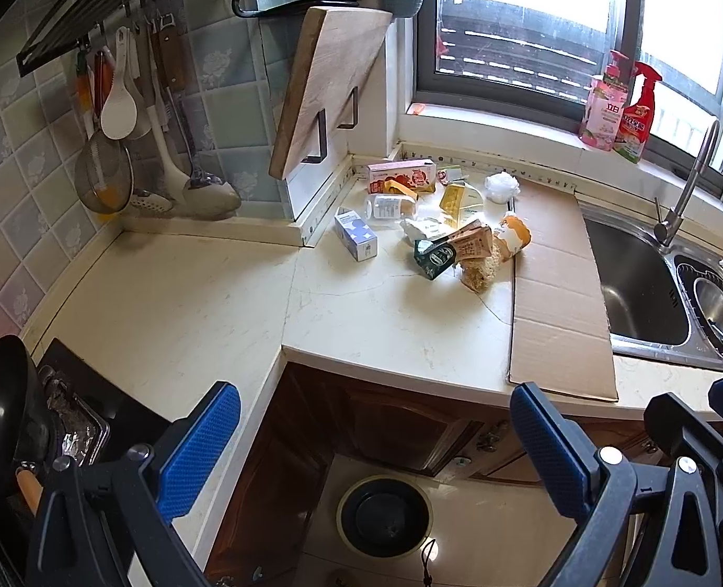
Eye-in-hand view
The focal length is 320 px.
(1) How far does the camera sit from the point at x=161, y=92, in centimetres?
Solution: 32.0 centimetres.
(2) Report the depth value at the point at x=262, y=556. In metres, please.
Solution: 0.448 metres.
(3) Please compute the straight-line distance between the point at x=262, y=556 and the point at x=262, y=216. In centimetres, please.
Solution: 63.7 centimetres.
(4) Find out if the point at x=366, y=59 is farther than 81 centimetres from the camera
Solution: No.
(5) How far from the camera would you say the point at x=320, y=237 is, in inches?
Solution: 21.0 inches.
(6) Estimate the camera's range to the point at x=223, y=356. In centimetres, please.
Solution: 39.1 centimetres.
